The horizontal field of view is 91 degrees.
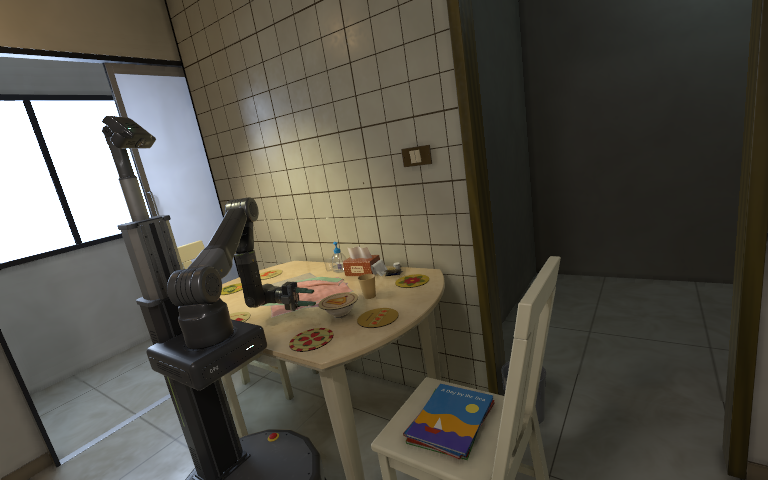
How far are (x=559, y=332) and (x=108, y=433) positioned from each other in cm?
284.1

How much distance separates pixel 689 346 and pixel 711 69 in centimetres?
180.4

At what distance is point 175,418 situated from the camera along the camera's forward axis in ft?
7.44

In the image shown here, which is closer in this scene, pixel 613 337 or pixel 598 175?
pixel 613 337

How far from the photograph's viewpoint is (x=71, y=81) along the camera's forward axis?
3.01m

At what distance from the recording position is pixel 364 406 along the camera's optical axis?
2098mm

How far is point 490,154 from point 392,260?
1.07 metres

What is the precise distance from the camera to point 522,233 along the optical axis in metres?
3.14

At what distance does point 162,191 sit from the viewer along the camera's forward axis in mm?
2459

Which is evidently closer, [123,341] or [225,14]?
[225,14]

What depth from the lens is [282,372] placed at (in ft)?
7.25

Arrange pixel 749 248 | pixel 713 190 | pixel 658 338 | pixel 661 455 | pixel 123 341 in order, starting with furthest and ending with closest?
pixel 123 341, pixel 713 190, pixel 658 338, pixel 661 455, pixel 749 248

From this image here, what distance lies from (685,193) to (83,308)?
4.73m

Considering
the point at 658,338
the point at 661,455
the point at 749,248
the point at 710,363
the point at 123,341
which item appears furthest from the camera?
the point at 123,341

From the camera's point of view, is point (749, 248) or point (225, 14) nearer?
point (749, 248)

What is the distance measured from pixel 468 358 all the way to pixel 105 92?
11.719 ft

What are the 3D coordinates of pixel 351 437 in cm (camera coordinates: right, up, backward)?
(-11.6, -70.7, -135.6)

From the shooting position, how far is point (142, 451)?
2035 millimetres

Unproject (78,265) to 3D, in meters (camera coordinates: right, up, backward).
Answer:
(-2.466, -0.206, -3.057)

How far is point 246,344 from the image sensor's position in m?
1.21

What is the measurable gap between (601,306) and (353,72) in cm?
233.7

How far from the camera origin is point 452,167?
1.66m

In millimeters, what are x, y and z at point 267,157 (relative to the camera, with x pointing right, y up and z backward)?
(-712, 504, -2315)
